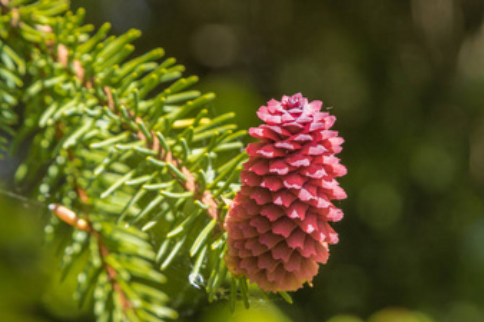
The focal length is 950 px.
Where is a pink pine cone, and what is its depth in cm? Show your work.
Pixel: (287, 196)
Opposite edges: (269, 289), (304, 98)
Apparent span = sqrt((304 - 269)^2 + (289 - 98)^2) = 194 px
Physical span ≈ 4.4 cm
Depth = focal length * physical span / apparent span = 950 * 4.4 / 194 = 21.5 cm
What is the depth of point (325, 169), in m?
0.22
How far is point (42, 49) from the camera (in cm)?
27.0
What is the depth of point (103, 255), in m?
0.28
